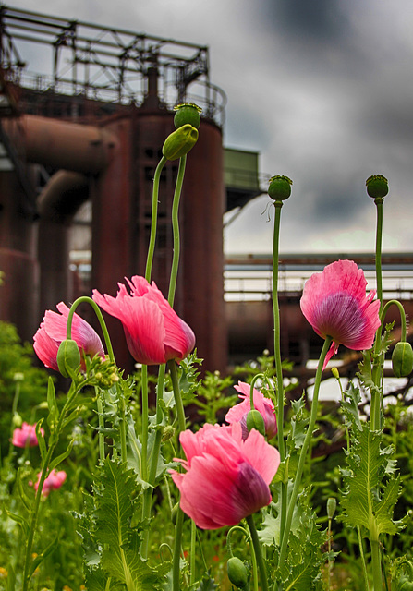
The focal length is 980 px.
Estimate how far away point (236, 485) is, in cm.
75.3
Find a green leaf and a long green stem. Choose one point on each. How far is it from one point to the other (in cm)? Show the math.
Green leaf: pixel (120, 529), depth ≈ 88.2 cm
Long green stem: pixel (278, 365), depth ≈ 88.4 cm
Difference in the image plane ≈ 20.4 cm
Depth difference = 88.4 - 88.2 = 0.2 cm
Distance = √(difference in the image plane² + depth difference²) = √(20.4² + 0.2²) = 20.4 cm
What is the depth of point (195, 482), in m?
0.747
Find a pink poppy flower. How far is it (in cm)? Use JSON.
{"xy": [224, 475], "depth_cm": 75.2}
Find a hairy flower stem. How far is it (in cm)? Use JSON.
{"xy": [143, 367], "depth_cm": 92.7}
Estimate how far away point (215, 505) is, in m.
0.752
